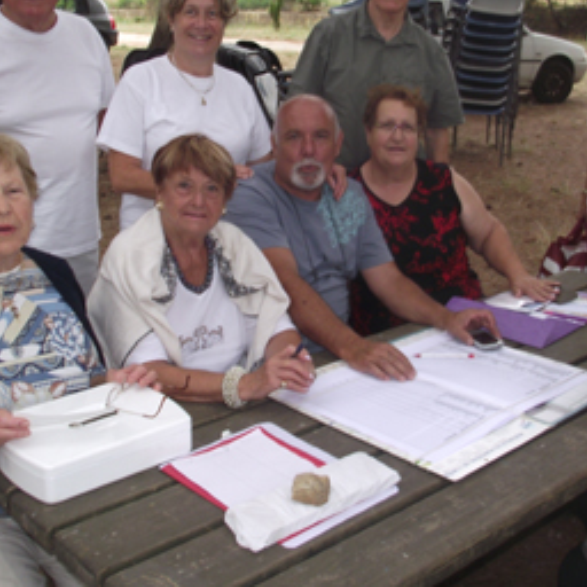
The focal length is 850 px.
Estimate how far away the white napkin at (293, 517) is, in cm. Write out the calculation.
Edge pixels: (236, 541), (392, 468)
Real size ≈ 30.7 cm
Size in pixels = √((392 - 236)² + (541 - 468)²) = 172 px
Distance = focal length × real size / size in pixels = 850 × 30.7 / 172 = 151.7 cm
